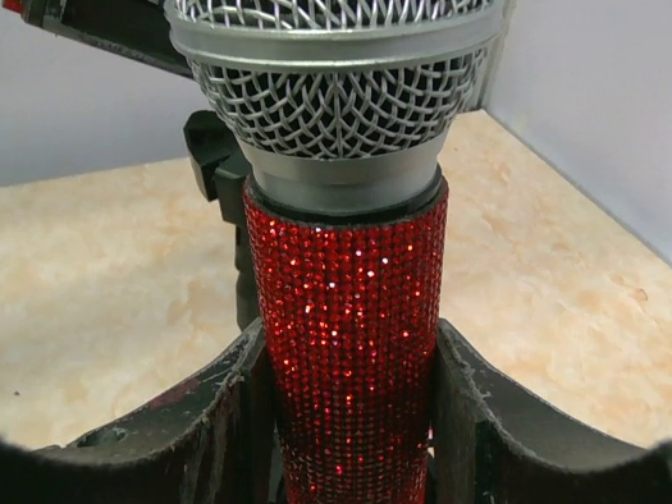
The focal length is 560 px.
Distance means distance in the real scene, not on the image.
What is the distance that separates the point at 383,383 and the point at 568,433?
1.54 inches

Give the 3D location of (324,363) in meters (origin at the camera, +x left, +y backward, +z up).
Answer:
(0.002, -0.105, -0.021)

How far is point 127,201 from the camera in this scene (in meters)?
0.540

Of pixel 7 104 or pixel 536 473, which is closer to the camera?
pixel 536 473

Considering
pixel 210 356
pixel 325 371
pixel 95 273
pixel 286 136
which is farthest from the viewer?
pixel 95 273

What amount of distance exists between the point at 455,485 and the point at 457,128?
25.07 inches

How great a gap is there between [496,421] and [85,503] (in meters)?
0.057

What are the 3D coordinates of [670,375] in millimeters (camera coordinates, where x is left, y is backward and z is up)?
(-271, -428, -100)

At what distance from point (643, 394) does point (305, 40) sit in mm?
442

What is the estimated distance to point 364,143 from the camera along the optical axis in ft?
0.263

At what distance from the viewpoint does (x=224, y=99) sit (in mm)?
80

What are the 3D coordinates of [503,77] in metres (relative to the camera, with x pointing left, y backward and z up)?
(-0.225, -0.728, 0.234)

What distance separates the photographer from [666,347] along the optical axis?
0.451 m

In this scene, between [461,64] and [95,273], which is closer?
[461,64]

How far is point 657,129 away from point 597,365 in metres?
0.269

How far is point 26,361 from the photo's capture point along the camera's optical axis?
0.402 meters

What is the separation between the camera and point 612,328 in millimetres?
462

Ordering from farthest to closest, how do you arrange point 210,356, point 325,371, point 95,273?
point 95,273
point 210,356
point 325,371

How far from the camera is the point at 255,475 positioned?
109 mm

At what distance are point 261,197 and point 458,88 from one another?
37 millimetres

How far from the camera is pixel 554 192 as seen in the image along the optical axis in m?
0.609

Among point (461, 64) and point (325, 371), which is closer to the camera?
point (461, 64)

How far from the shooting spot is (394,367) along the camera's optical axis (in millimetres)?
106
